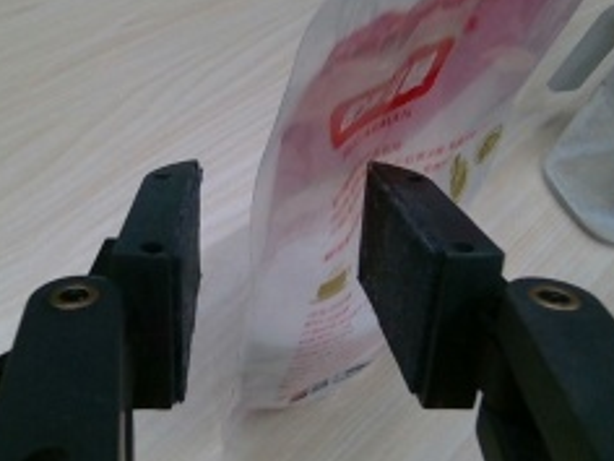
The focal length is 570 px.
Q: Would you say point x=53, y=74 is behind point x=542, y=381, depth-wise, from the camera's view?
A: yes
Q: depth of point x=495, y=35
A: 13.2 cm
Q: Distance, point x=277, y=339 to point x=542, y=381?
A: 10.6 cm
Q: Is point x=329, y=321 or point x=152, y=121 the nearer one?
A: point x=329, y=321
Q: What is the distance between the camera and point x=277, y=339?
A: 16.5 cm
